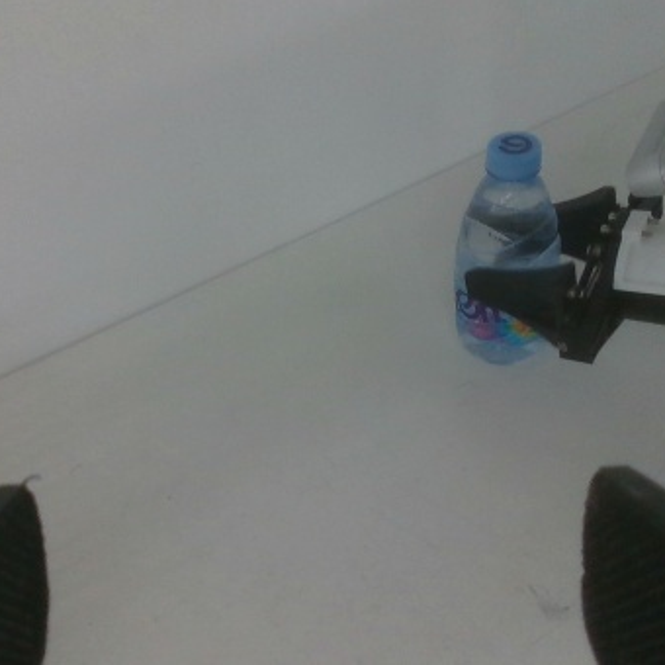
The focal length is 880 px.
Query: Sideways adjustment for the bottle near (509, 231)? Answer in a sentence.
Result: The lateral offset of the bottle near (509, 231) from the gripper fingertips is 5.1 inches to the right.
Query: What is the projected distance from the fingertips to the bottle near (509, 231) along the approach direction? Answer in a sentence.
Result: For the fingertips to be even with the bottle near (509, 231), the arm must advance 16.0 inches.
